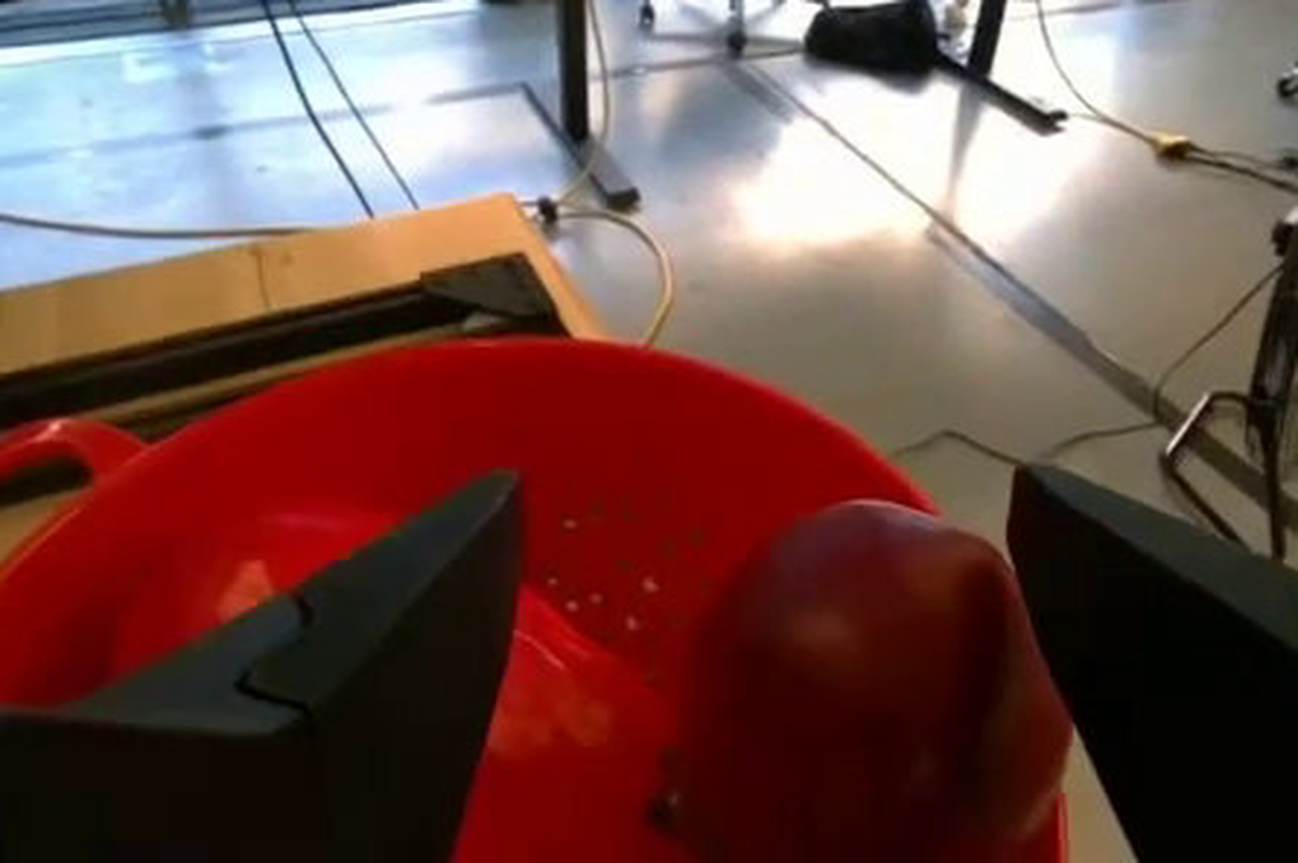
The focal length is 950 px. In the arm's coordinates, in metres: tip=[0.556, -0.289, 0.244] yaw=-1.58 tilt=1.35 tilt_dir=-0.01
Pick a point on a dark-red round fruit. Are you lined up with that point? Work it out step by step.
Dark-red round fruit: pixel (867, 660)
Where the gripper would land if lowered straight down: (780, 558)
Gap right in the image ≈ 0.008 m
Gap up in the image ≈ -0.014 m
Image right, in the arm's axes = (cos(yaw), sin(yaw)) = (cos(-1.58), sin(-1.58)) = (-0.009, -1.000)
Image up, in the arm's axes = (-sin(yaw), cos(yaw)) = (1.000, -0.009)
Move = gap right * image right + gap up * image up = 0.008 * (-0.009, -1.000) + (-0.014) * (1.000, -0.009) = (-0.014, -0.008) m
Target = tip + move = (0.556, -0.289) + (-0.014, -0.008) = (0.542, -0.297) m
Distance to move = sqrt((-0.014)^2 + (-0.008)^2) = 0.016 m
Lined up (within 0.02 m)? 0.016 < 0.02, so yes
